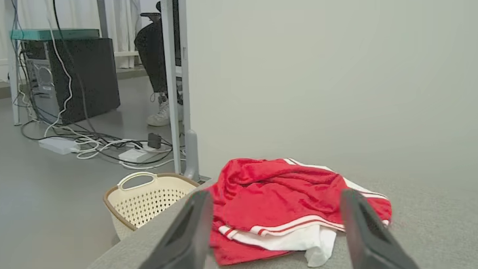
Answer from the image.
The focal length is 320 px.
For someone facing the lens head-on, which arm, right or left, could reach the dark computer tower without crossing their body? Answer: Right.
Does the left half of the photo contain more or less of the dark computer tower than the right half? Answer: More.
